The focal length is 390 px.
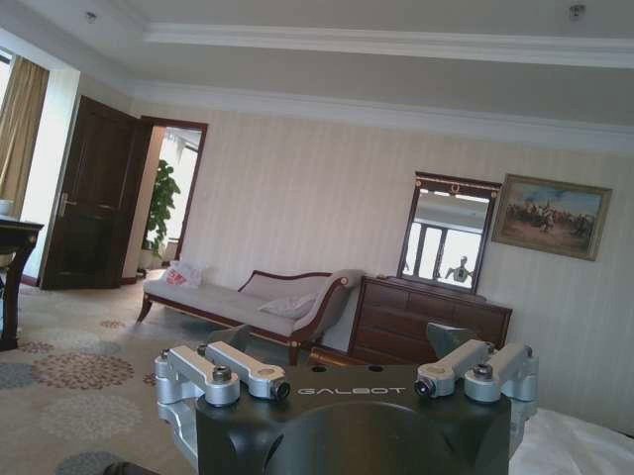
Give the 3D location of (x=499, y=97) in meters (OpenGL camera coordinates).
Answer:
(1.386, 1.104, -2.966)

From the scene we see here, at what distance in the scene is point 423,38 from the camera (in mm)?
2559

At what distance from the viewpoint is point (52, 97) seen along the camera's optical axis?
3.734 meters

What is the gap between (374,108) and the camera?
3.611 meters

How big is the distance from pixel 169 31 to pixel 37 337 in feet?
8.105

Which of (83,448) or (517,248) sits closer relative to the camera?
(83,448)

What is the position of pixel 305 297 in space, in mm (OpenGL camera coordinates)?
(-100, -442, -3121)

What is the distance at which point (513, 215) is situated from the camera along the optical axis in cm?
326.4

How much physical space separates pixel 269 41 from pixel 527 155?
2275mm

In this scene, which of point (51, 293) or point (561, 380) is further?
point (51, 293)

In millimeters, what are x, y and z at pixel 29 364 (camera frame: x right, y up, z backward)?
(-1652, -704, -2219)

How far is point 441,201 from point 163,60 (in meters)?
2.798

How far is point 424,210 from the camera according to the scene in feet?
11.283

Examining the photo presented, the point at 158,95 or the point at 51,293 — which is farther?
the point at 158,95

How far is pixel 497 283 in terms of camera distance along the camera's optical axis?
10.726ft

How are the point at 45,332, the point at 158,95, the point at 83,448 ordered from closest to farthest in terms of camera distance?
the point at 83,448 → the point at 45,332 → the point at 158,95

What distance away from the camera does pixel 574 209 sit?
10.289ft

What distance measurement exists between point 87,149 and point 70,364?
2.332 m

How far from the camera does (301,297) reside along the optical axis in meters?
3.160

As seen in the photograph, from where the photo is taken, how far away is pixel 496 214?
3299 millimetres

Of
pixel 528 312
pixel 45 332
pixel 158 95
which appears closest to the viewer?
pixel 45 332

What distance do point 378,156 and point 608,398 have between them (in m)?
2.672

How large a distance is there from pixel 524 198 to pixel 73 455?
11.216 ft
